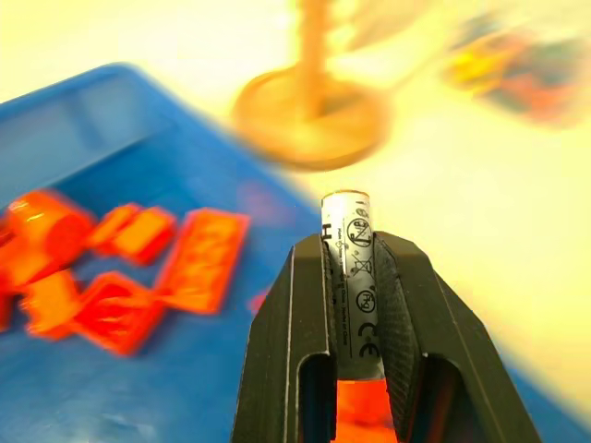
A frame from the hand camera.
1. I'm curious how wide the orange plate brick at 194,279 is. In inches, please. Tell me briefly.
I'd estimate 1.4 inches.
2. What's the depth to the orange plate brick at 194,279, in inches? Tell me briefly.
It's 7.6 inches away.
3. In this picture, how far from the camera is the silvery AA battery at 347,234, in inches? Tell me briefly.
Around 3.6 inches.
